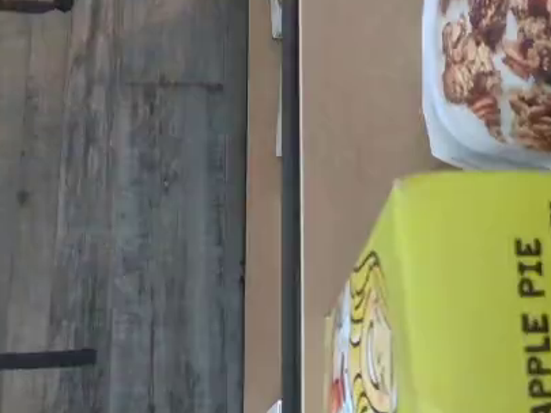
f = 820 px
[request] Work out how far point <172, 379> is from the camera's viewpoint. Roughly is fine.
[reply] 98cm
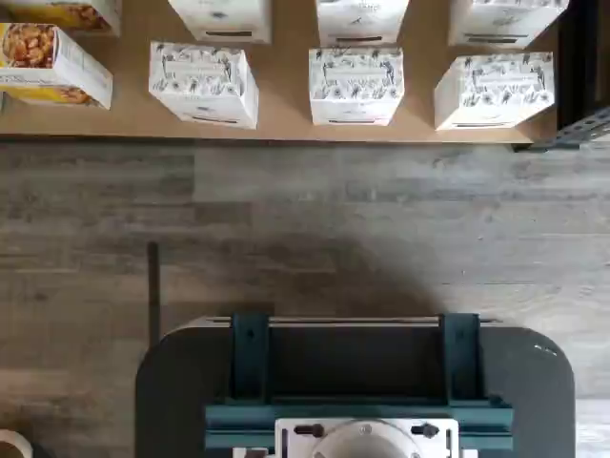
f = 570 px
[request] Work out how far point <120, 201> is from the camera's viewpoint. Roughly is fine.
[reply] 101cm
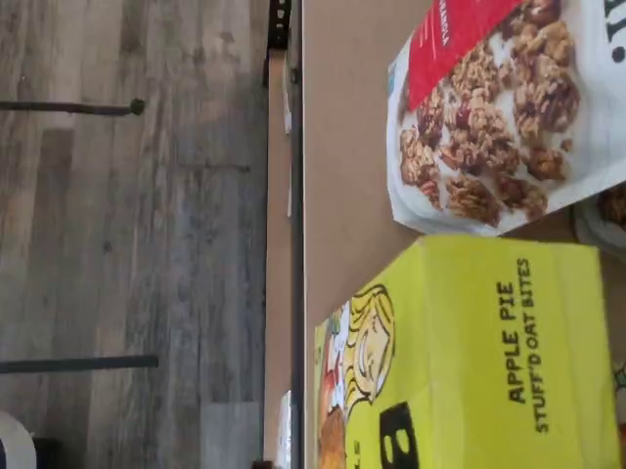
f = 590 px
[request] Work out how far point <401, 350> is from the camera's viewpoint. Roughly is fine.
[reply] 15cm
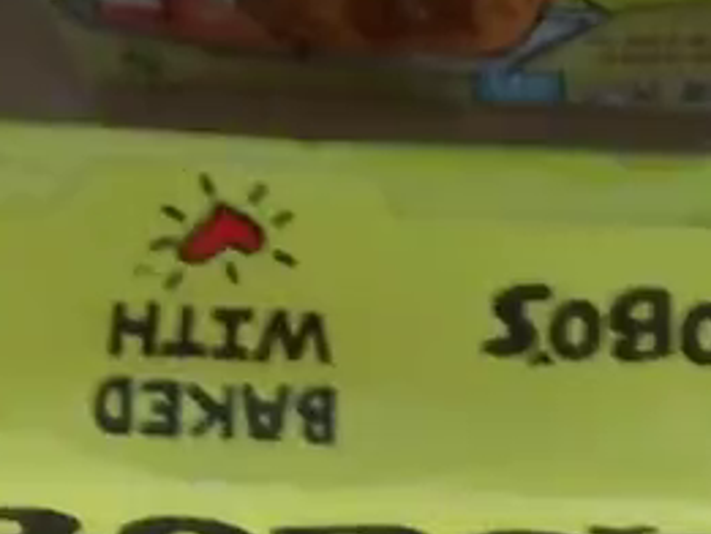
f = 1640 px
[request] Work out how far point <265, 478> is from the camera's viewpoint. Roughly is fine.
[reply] 19cm
